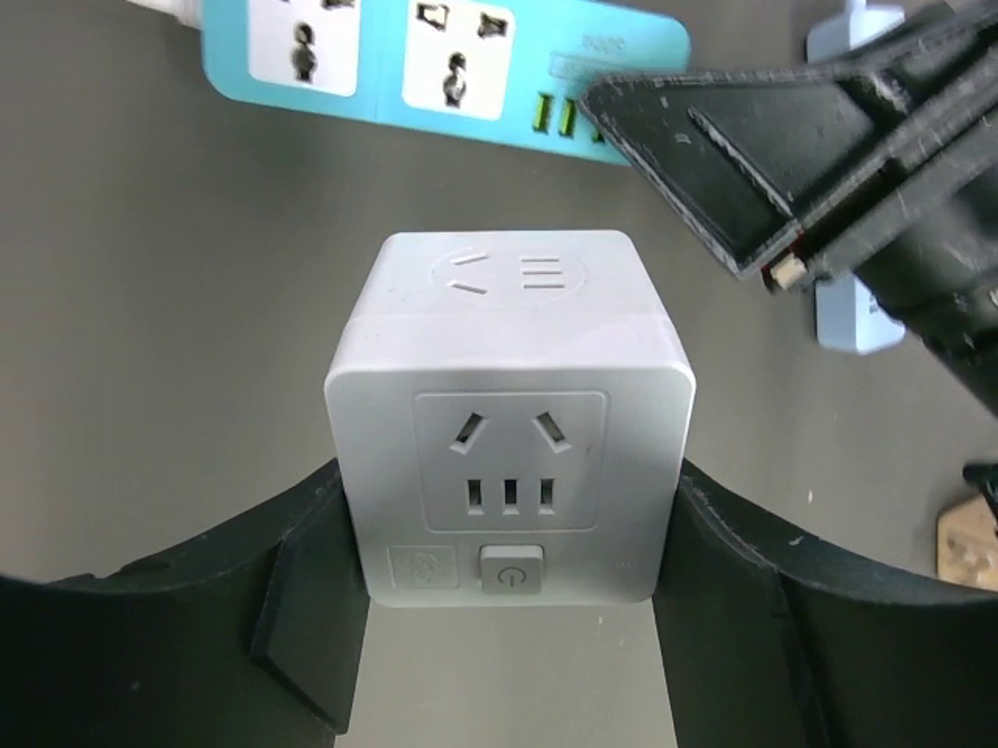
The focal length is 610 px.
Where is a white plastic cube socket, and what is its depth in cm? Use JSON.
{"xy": [510, 385], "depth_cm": 9.7}
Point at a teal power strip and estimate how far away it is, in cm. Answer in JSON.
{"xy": [484, 70], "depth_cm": 22.4}
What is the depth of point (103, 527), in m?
0.23
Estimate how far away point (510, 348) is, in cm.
9.9
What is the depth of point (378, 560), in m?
0.12
